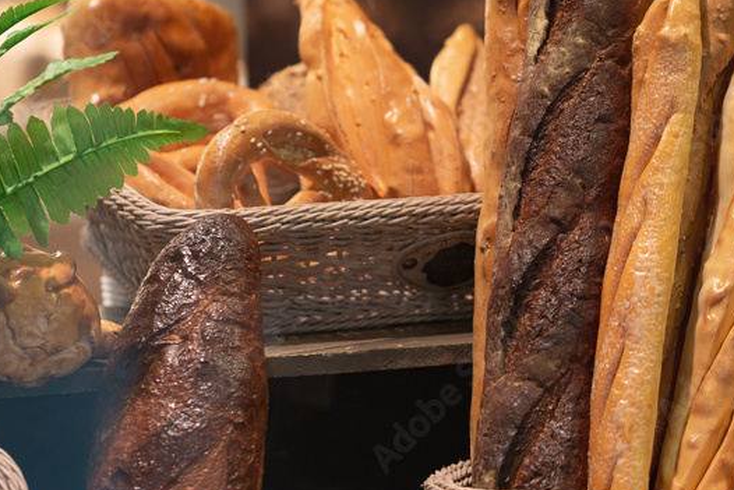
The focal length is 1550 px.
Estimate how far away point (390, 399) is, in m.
1.242
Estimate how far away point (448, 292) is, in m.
1.163
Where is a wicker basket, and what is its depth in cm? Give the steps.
Location: (321, 258)
Endpoints: (84, 239), (472, 270)
Apparent span = sqrt((472 - 84)^2 + (270 - 239)^2) = 389 px
Actual span ≈ 28.3 cm
Distance = focal length * actual span / apparent span = 1550 * 28.3 / 389 = 112.8 cm
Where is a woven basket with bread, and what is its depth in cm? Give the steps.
Location: (295, 155)
Endpoints: (64, 38), (470, 243)
Apparent span = sqrt((470 - 64)^2 + (243 - 38)^2) = 455 px
Actual span ≈ 35.0 cm
Distance = focal length * actual span / apparent span = 1550 * 35.0 / 455 = 119.2 cm
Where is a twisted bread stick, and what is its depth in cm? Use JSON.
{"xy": [510, 2], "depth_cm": 104.9}
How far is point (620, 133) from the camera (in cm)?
95.9
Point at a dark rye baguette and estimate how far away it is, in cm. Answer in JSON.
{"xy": [567, 119], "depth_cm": 96.2}
